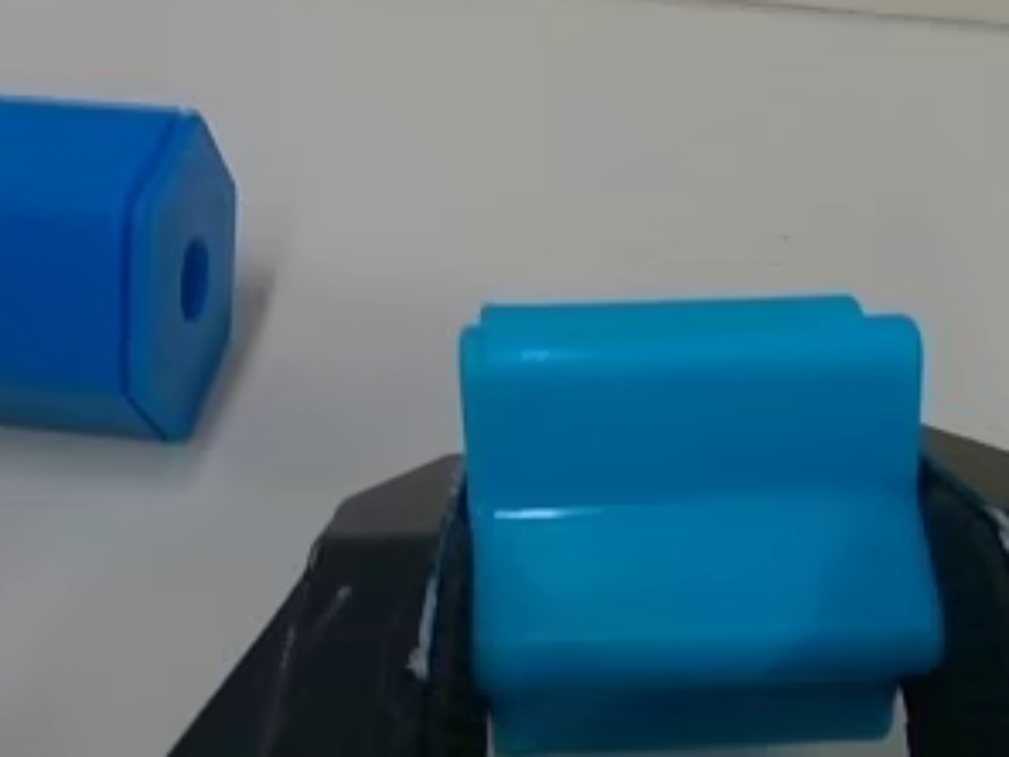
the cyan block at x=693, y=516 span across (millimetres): 29
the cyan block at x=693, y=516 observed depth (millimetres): 84
